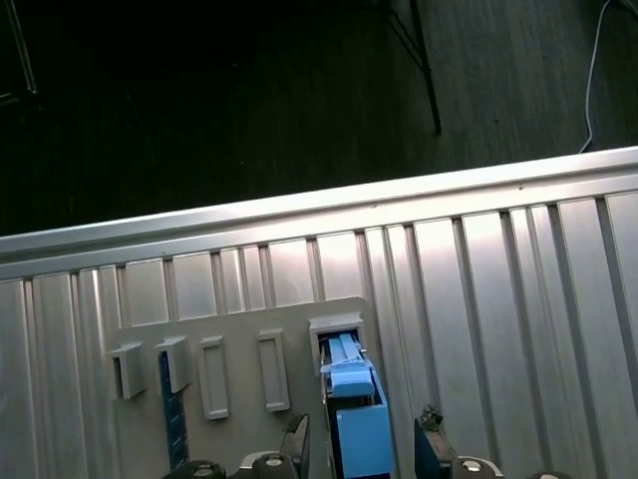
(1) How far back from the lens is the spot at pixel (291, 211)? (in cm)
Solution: About 31.6 cm from the camera.
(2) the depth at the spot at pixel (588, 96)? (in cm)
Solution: Maybe 107.2 cm.
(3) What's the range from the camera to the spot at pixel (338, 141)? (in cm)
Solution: Maybe 107.8 cm.
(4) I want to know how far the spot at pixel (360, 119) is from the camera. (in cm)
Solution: 108.2 cm, roughly.
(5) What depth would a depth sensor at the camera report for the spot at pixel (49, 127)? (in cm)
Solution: It's about 111.7 cm away.
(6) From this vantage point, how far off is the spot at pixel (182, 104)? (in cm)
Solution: Estimated at 110.3 cm.
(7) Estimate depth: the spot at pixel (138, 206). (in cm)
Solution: I'd say 108.8 cm.
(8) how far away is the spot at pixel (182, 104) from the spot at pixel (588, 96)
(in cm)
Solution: My estimate is 112.5 cm.
